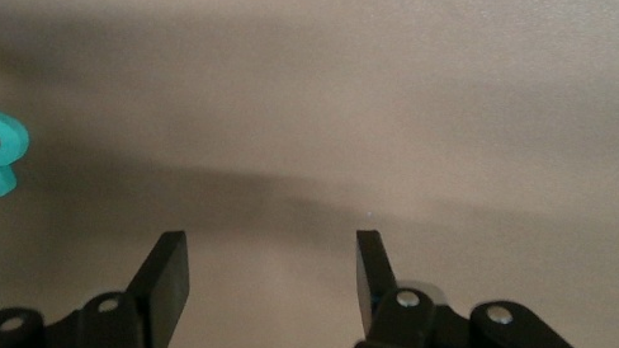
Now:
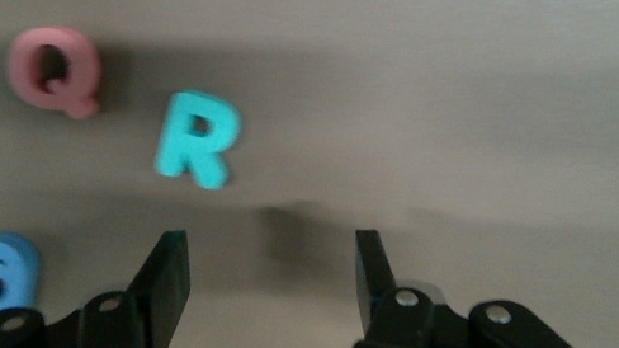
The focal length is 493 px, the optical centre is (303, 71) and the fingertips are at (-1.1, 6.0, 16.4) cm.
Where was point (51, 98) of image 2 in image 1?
out of view
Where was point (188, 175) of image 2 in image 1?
out of view
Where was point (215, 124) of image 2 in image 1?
[4, 141]
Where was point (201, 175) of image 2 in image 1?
out of view
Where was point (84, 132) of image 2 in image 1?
out of view
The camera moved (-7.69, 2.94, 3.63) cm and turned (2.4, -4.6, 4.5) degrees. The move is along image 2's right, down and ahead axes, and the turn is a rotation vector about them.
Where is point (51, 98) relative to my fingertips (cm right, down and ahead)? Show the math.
In image 1: out of view, so can't triangulate
Estimated depth ~ 18.7 cm
Right of the camera = (x - centre x) * depth / focal length = (51 - 303) * 18.7 / 493 = -9.6 cm
Down from the camera = (y - centre y) * depth / focal length = (98 - 71) * 18.7 / 493 = 1.0 cm
Offset = (right, down, depth) - fingertips = (-9.6, 1.0, 18.7) - (-1.1, 6.0, 16.4) = (-8.5, -5.0, 2.3) cm
Would the fingertips close on that exact spot? no
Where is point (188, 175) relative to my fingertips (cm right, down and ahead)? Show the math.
In image 1: out of view, so can't triangulate
Estimated depth ~ 19.4 cm
Right of the camera = (x - centre x) * depth / focal length = (188 - 303) * 19.4 / 493 = -4.5 cm
Down from the camera = (y - centre y) * depth / focal length = (175 - 71) * 19.4 / 493 = 4.1 cm
Offset = (right, down, depth) - fingertips = (-4.5, 4.1, 19.4) - (-1.1, 6.0, 16.4) = (-3.4, -1.9, 3.0) cm
Would the fingertips close on that exact spot? no
